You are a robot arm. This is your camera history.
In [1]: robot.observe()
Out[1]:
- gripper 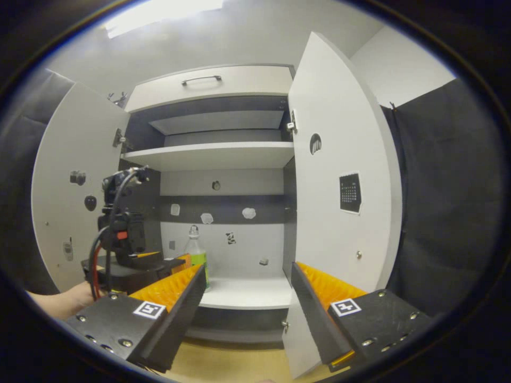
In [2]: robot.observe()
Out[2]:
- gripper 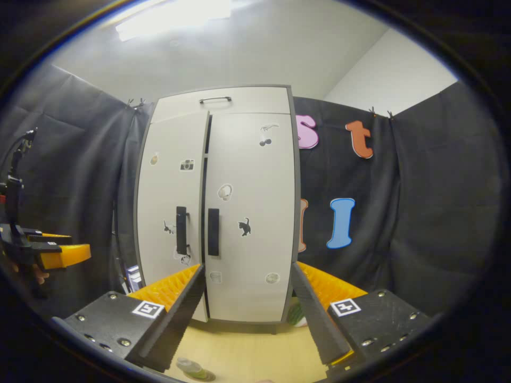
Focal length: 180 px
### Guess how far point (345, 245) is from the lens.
81.9 cm.

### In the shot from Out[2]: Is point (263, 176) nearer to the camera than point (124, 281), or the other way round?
Point (263, 176).

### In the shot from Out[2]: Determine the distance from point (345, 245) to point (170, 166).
94.1 cm.

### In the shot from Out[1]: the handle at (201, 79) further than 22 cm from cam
Yes.

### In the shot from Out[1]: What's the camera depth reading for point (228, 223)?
64.4 cm.

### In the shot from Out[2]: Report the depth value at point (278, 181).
46.7 cm.

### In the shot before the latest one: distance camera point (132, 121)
38.0 cm.

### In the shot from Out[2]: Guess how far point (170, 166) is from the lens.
44.4 cm.

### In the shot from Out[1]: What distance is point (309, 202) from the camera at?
28.3 cm.

